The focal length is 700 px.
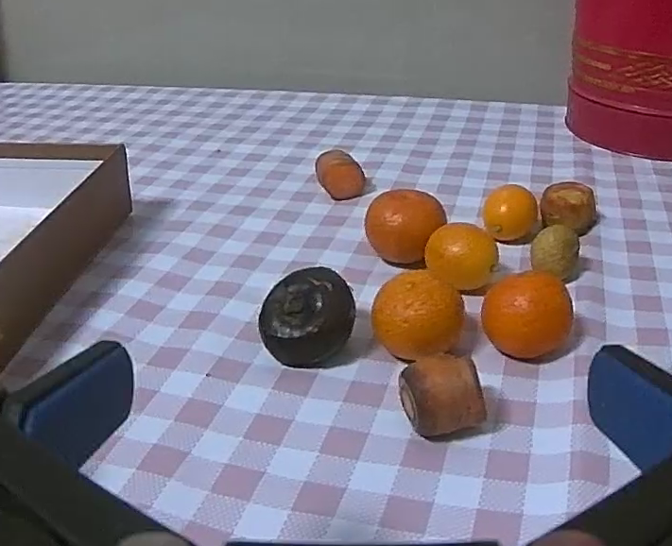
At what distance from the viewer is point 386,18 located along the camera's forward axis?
0.635m

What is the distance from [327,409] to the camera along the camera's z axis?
27.1cm

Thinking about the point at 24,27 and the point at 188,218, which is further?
the point at 24,27

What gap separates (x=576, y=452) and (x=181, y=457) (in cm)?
14.1

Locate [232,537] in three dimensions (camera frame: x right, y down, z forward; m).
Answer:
(-0.034, 0.086, 0.216)

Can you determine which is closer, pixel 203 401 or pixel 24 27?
pixel 203 401

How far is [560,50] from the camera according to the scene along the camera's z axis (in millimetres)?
597

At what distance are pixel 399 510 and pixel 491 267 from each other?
0.471 feet

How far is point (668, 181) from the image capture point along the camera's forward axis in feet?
1.442

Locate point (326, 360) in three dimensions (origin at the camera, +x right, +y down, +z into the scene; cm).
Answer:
(-0.4, 3.7, 29.3)

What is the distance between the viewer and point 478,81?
63.6cm

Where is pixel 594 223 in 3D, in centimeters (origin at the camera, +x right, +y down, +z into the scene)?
(14.8, -2.6, 38.7)

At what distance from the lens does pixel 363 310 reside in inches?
12.97

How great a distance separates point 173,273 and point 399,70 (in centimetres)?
37.7

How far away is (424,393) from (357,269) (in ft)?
0.437

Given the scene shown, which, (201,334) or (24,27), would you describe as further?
(24,27)

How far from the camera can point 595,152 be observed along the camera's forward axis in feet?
1.630

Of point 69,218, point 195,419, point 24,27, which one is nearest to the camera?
point 195,419

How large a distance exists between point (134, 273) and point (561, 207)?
9.27 inches

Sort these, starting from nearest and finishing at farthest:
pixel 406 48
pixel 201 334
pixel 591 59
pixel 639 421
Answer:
pixel 639 421 → pixel 201 334 → pixel 591 59 → pixel 406 48

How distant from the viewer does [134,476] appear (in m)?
0.238

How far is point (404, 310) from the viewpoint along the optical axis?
0.282 meters

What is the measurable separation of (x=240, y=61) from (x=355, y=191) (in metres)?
0.332
